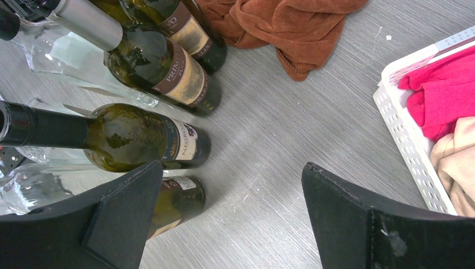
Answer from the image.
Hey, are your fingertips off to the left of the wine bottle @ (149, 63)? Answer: no
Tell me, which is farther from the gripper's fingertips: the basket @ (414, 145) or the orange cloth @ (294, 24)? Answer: the orange cloth
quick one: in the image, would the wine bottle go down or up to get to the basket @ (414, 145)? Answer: down
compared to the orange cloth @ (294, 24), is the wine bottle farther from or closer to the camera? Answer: closer
